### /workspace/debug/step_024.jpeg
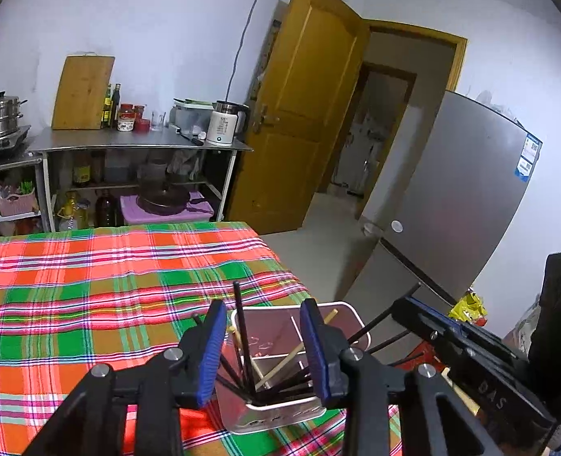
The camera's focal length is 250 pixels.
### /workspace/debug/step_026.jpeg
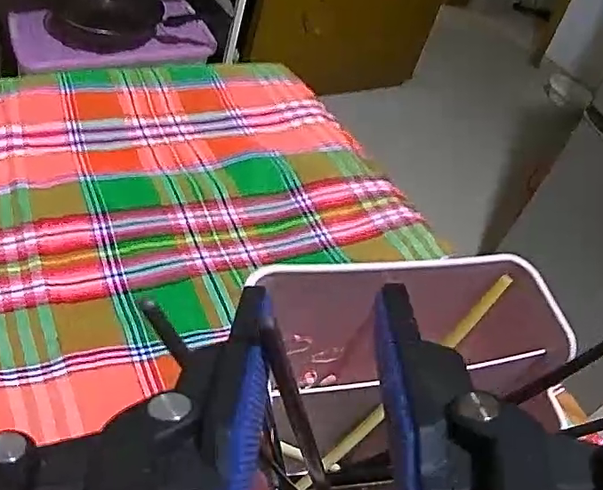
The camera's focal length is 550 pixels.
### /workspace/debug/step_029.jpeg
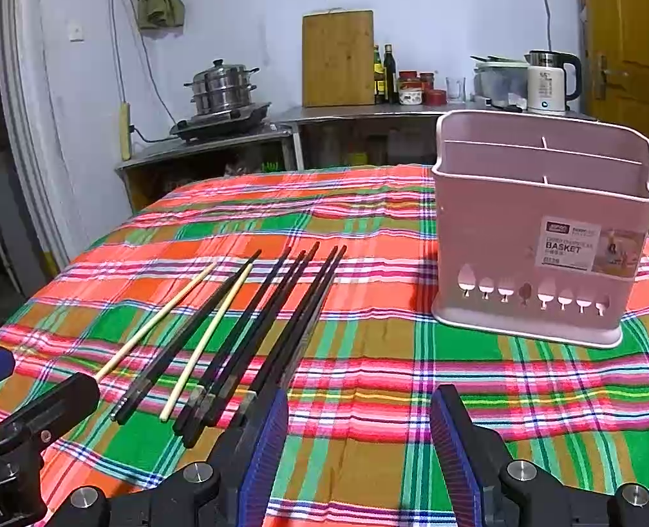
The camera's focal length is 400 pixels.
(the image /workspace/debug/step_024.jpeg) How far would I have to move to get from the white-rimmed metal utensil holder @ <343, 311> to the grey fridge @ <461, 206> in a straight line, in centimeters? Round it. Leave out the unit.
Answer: 86
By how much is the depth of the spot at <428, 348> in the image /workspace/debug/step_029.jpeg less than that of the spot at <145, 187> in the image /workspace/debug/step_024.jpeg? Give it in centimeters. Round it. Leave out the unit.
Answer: 104
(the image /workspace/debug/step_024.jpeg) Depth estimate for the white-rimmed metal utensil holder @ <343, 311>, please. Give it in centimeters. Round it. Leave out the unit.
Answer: 28
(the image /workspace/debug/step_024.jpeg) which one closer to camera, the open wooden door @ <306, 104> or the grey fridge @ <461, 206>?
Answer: grey fridge
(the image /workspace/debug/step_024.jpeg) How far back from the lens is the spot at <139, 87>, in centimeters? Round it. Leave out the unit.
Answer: 113
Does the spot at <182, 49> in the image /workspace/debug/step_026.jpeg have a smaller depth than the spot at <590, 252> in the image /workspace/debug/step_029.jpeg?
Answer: Nope.
